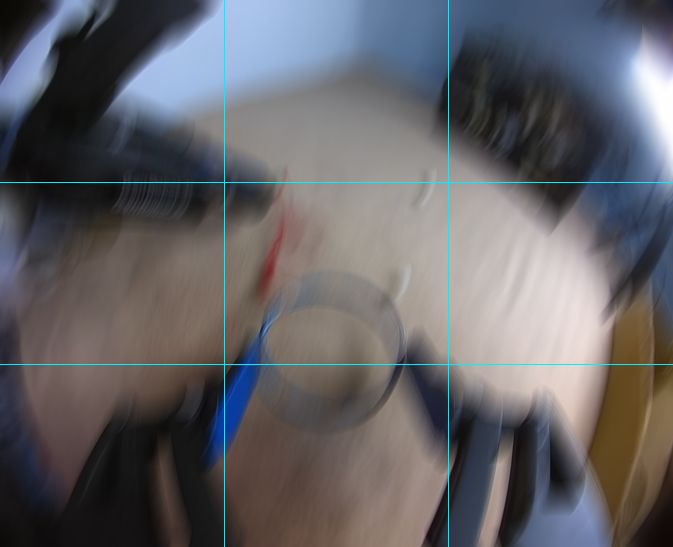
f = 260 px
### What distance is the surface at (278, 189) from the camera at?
19.8 centimeters

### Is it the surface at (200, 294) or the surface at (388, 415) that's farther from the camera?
the surface at (200, 294)

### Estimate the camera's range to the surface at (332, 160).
22.5 centimeters

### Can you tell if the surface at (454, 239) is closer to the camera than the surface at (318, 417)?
no

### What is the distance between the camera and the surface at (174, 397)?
11.4 centimeters

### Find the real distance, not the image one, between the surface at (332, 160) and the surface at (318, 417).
21.1 centimeters

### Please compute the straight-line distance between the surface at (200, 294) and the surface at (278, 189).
10.4 centimeters

